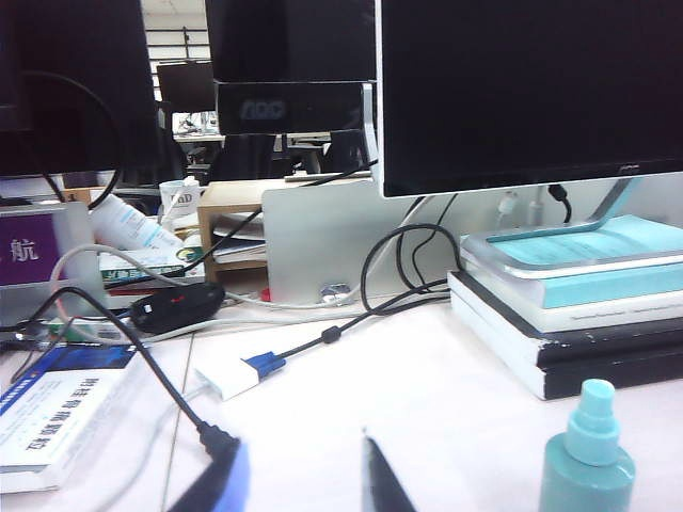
(1) how far away is the surface at (x=394, y=66) from the camera in this shot
In centimeters, please. Roughly is fine.
Solution: 41
(2) which one closer to camera, the surface at (x=332, y=83) or the surface at (x=594, y=280)?
Solution: surface at (x=594, y=280)
(3) Estimate how far from the lens the surface at (x=567, y=211) is. In centimeters, please. Roughly is fine.
Solution: 62
(4) At what distance from the camera does the surface at (x=578, y=79) appear? In centimeters, please. Roughly is fine.
Solution: 46
(5) Nearer to camera: the surface at (x=505, y=79), or the surface at (x=108, y=249)?
Solution: surface at (x=505, y=79)
